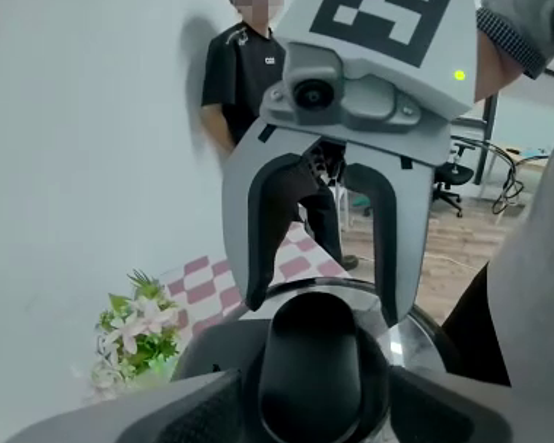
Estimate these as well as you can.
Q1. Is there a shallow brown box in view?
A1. no

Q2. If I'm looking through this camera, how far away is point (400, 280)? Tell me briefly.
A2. Roughly 11cm.

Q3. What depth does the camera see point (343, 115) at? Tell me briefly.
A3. 12cm from the camera.

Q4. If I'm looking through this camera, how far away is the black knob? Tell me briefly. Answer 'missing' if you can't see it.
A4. The camera is 10cm from the black knob.

